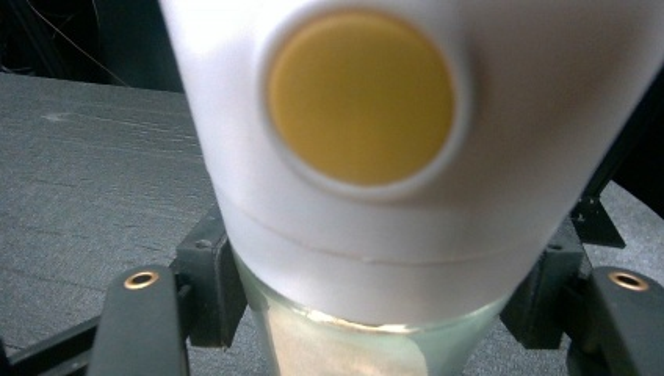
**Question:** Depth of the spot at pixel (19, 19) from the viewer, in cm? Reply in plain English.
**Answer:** It's roughly 121.5 cm from the lens.

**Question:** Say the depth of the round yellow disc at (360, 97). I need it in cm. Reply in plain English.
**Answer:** 3.8 cm.

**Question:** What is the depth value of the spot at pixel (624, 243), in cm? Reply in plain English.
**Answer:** 125.8 cm from the camera.

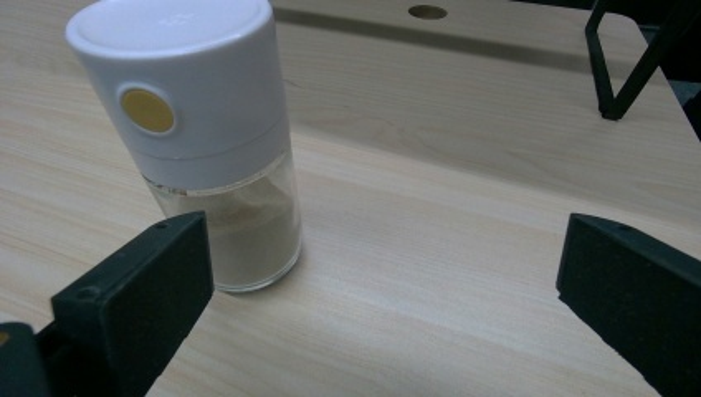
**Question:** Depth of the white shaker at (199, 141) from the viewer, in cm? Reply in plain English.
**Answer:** It's roughly 13.1 cm from the lens.

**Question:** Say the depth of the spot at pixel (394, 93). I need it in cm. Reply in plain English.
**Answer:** 38.9 cm.

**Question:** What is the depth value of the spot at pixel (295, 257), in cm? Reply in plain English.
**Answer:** 22.3 cm from the camera.

